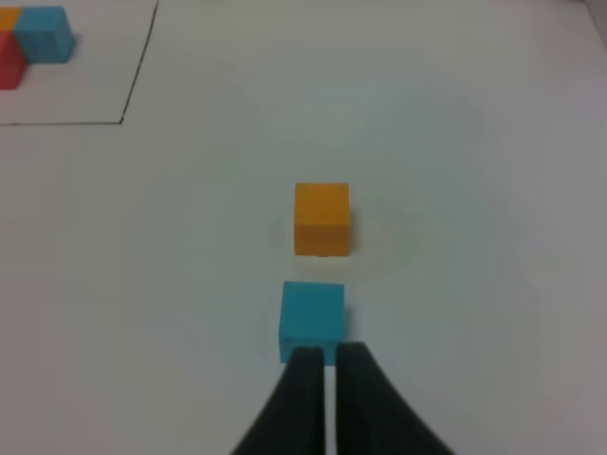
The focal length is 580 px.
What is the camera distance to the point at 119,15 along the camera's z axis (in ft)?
2.099

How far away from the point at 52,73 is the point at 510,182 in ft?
1.464

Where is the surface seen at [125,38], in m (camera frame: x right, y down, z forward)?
(-0.189, -0.200, 0.613)

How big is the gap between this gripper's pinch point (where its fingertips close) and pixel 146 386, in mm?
288

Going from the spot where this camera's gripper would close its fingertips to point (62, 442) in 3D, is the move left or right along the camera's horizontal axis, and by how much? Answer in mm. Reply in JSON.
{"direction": "left", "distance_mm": 150}

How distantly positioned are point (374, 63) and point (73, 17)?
33.2cm

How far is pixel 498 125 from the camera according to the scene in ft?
1.742

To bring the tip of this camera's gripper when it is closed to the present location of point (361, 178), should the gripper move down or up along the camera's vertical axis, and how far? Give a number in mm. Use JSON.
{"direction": "up", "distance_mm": 72}

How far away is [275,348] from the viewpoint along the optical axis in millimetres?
395

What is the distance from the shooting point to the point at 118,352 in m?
0.392

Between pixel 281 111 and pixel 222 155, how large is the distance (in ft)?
0.254

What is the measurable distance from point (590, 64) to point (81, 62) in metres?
0.512

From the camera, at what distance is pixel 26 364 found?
386 mm

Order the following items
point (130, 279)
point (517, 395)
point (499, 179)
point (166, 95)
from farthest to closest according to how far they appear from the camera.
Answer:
point (166, 95) > point (499, 179) > point (130, 279) > point (517, 395)

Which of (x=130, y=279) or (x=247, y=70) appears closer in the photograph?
(x=130, y=279)

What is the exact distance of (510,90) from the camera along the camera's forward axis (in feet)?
1.841

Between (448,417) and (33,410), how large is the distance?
0.260m

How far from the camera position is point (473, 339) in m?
0.399

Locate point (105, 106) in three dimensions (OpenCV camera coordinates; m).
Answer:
(-0.188, -0.114, 0.547)

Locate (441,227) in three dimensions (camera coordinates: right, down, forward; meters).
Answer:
(0.108, 0.000, 0.459)

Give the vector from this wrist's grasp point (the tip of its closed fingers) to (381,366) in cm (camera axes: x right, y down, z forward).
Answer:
(4.8, 6.2, 26.6)

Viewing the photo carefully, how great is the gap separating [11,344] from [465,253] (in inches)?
13.00

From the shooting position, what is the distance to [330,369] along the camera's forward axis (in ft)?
0.346

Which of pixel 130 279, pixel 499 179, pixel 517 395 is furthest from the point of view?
pixel 499 179

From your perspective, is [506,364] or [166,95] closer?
[506,364]

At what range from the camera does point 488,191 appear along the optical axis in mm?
482

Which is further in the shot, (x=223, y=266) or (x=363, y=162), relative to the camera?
(x=363, y=162)
